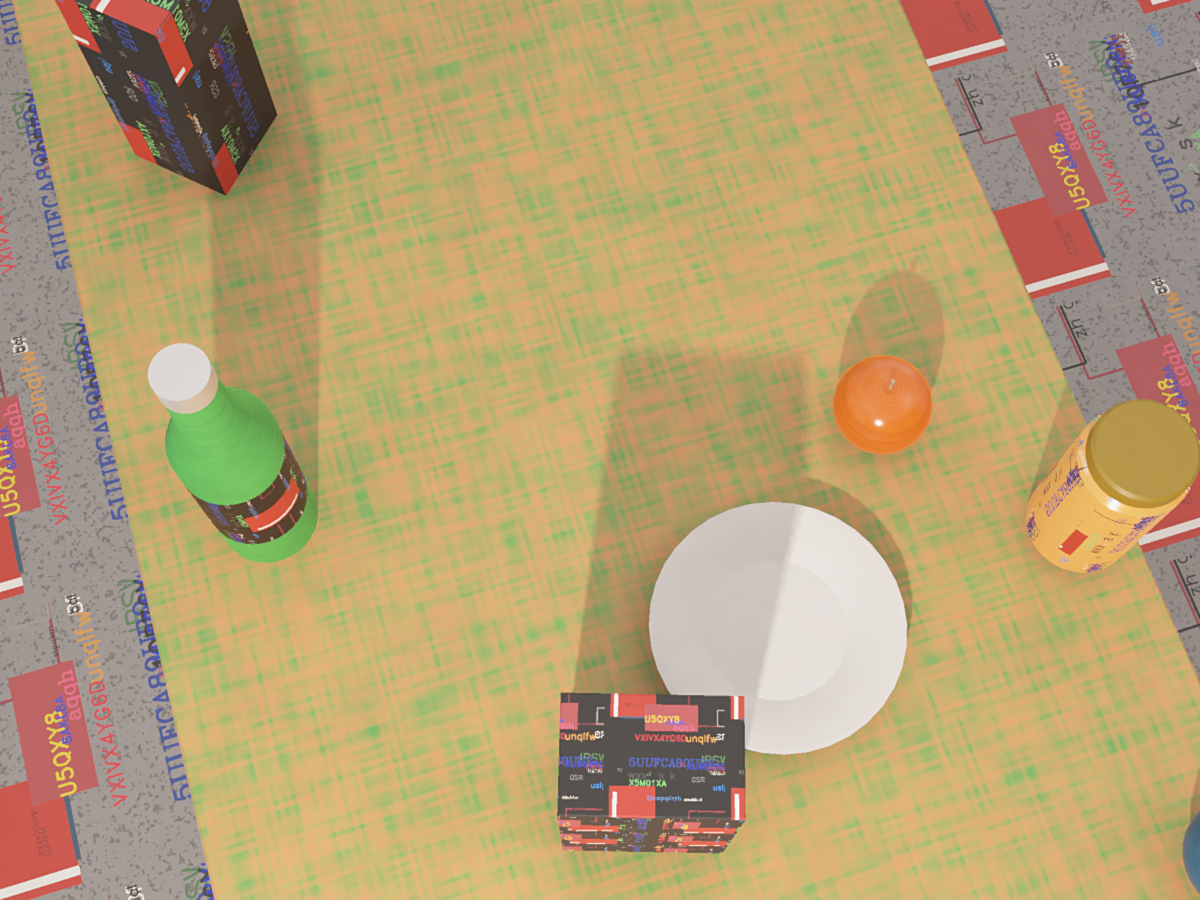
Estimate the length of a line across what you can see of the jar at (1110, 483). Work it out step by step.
Physical size ≈ 6.2 cm
Edges: (1072, 445), (1153, 526)
Size in the image = √((1153 - 1072)² + (526 - 445)²) = 115 px
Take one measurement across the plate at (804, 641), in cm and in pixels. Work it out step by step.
Physical size ≈ 15.2 cm
Edges: (675, 548), (884, 700)
Size in the image = √((884 - 675)² + (700 - 548)²) = 258 px
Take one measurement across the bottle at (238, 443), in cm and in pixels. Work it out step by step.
Physical size ≈ 5.8 cm
Edges: (182, 482), (274, 420)
Size in the image = √((274 - 182)² + (482 - 420)²) = 111 px
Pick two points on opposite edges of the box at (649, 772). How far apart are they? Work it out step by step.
Physical size ≈ 9.1 cm
Edges: (558, 771), (744, 775)
Size in the image = √((744 - 558)² + (775 - 771)²) = 186 px
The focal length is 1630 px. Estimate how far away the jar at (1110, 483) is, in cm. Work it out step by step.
Distance from the camera = focal length × physical size / size in the image = 1630 × 6.2 / 115 = 87.9 cm
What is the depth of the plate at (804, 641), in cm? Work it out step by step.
Distance from the camera = focal length × physical size / size in the image = 1630 × 15.2 / 258 = 96.0 cm
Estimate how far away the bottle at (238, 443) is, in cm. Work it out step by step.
Distance from the camera = focal length × physical size / size in the image = 1630 × 5.8 / 111 = 85.2 cm
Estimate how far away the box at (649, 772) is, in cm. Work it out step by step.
Distance from the camera = focal length × physical size / size in the image = 1630 × 9.1 / 186 = 79.7 cm
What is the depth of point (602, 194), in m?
1.080
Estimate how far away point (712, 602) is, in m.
0.982
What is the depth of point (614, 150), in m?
1.091
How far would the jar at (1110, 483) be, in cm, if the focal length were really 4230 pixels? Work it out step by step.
Distance from the camera = focal length × physical size / size in the image = 4230 × 6.2 / 115 = 228.1 cm
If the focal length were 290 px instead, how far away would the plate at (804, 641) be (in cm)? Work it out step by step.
Distance from the camera = focal length × physical size / size in the image = 290 × 15.2 / 258 = 17.1 cm
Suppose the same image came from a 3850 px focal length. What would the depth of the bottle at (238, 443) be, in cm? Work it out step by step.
Distance from the camera = focal length × physical size / size in the image = 3850 × 5.8 / 111 = 201.2 cm
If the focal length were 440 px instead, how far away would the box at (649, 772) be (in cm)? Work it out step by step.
Distance from the camera = focal length × physical size / size in the image = 440 × 9.1 / 186 = 21.5 cm
